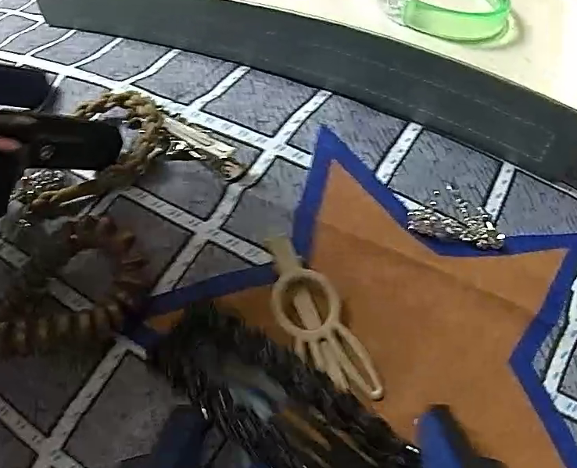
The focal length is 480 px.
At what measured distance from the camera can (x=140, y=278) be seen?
13.8 cm

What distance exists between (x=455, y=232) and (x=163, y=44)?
16.0cm

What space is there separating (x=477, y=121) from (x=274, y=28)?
0.084 m

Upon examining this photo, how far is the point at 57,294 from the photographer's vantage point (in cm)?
14.4

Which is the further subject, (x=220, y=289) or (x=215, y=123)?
(x=215, y=123)

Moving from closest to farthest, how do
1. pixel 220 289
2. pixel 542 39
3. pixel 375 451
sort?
pixel 375 451 → pixel 220 289 → pixel 542 39

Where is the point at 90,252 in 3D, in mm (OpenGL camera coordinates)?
(-66, -5, -152)

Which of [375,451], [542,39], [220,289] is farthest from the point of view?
[542,39]

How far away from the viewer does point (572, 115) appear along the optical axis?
0.137 meters

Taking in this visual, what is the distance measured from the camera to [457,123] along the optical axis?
16.9 cm

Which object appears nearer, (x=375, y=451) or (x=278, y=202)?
(x=375, y=451)

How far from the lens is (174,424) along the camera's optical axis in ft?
0.339

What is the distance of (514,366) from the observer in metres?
0.125

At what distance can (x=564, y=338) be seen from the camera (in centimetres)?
12.9

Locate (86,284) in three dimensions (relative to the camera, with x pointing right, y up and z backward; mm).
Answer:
(-65, -15, -145)

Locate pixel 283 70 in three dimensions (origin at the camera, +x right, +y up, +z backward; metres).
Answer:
(-0.003, 0.069, -0.194)

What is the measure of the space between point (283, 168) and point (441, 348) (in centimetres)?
8.1

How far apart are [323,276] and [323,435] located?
0.049m

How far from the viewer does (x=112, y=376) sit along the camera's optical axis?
5.07 inches

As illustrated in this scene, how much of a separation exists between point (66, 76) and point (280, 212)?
136 millimetres

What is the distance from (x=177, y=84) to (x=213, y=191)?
0.209ft

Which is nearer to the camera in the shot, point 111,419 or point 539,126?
point 111,419

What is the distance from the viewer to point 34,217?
0.162m
